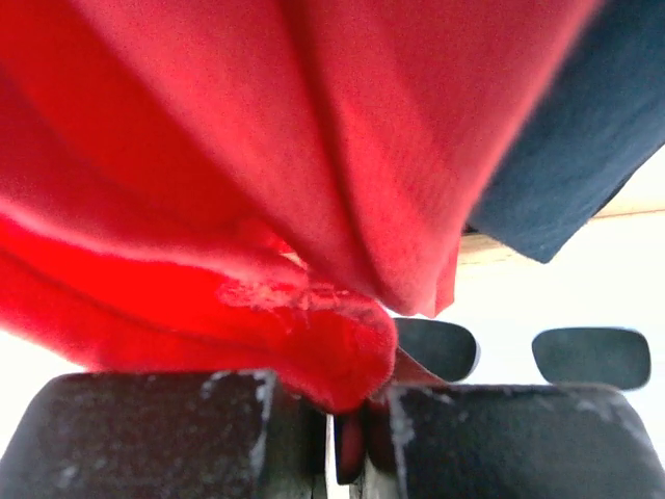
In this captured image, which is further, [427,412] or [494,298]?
[494,298]

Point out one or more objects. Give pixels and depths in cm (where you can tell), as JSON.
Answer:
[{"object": "hanging red cloth", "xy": [209, 156]}, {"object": "sunglasses", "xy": [437, 348], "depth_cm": 19.4}]

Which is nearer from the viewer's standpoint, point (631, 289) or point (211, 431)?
point (211, 431)

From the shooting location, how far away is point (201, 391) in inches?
1.31

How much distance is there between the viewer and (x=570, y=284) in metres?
0.192

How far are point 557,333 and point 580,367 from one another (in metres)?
0.018

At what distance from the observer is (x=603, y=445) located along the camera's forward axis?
3.0 cm

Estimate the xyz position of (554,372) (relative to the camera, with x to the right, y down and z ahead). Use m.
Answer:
(0.100, 0.057, 0.187)

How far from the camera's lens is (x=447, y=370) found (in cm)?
19.2

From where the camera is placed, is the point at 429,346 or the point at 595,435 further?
the point at 429,346

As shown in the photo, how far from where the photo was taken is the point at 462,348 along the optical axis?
19.3cm

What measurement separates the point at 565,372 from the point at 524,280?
4.6 cm

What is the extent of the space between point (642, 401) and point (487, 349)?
6.7 centimetres

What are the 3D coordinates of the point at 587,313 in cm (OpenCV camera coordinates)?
(11.7, 3.0, 18.9)

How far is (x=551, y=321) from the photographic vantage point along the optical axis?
19.0cm

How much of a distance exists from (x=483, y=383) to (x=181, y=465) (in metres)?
0.024

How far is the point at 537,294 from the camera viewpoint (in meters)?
0.193

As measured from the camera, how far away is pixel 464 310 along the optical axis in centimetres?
19.7
